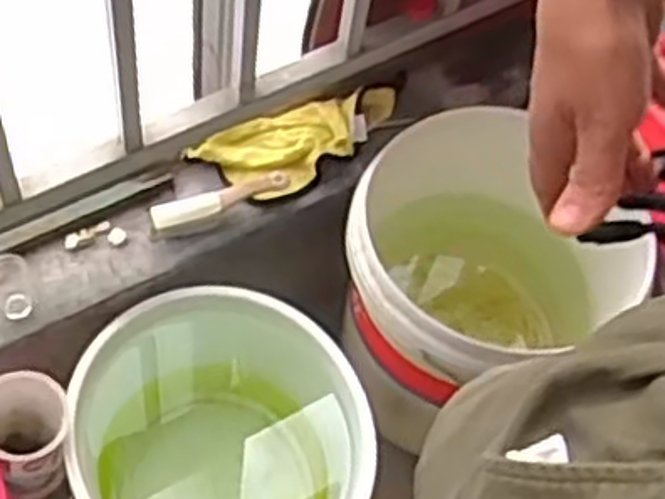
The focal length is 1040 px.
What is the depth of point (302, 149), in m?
1.17
